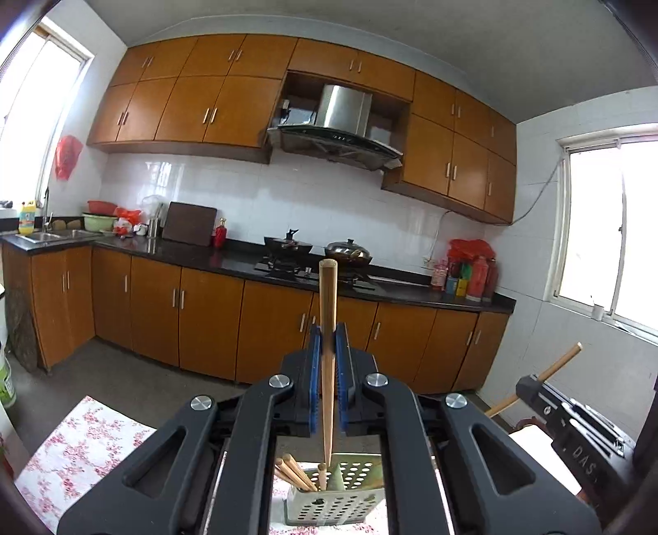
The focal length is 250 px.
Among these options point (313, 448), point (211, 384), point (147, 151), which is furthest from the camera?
point (147, 151)

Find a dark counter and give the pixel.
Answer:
[230,259]

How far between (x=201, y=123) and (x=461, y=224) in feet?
7.204

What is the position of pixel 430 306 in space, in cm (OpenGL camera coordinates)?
(62.6, -23.8, -146.1)

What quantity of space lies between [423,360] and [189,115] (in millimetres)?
2248

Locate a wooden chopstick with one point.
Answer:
[327, 296]

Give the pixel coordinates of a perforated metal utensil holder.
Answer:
[349,506]

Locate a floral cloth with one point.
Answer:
(78, 445)

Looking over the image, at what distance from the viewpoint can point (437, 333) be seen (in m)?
1.501

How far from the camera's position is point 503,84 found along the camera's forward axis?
136.1 cm

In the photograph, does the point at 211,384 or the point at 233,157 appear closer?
the point at 211,384

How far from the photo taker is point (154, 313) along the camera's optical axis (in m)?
1.239

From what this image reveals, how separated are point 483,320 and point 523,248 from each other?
683mm

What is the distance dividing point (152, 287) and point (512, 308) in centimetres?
248.2

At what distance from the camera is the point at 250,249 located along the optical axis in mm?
1796

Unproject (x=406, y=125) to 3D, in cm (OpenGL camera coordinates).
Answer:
(54.5, 98.4, -150.7)

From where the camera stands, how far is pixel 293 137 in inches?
55.30

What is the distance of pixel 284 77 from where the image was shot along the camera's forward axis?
1312mm

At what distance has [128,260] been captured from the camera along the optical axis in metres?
1.167

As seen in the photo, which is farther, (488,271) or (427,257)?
(427,257)

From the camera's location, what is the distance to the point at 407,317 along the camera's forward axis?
1450 mm
